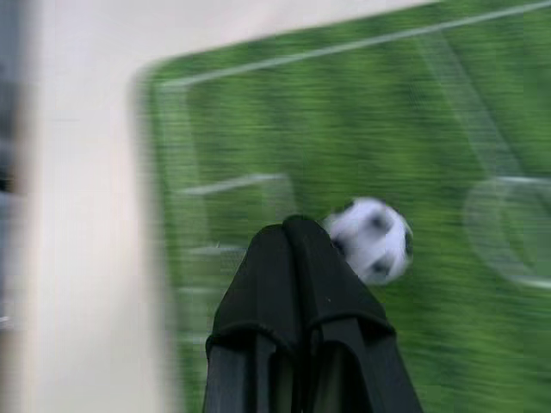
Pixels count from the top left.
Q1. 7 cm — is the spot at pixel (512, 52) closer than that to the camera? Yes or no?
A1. No

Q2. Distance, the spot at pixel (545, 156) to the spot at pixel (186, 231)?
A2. They're about 13.1 cm apart.

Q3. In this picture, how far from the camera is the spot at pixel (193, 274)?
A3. 11.4 cm from the camera.

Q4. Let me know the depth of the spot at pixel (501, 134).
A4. Around 12.4 cm.

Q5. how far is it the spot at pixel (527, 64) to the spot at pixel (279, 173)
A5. About 11.0 cm.

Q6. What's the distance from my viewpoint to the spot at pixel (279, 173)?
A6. Roughly 12.4 cm.

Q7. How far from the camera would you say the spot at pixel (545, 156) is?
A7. Depth: 12.0 cm.

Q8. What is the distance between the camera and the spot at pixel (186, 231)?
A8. Maybe 12.0 cm.

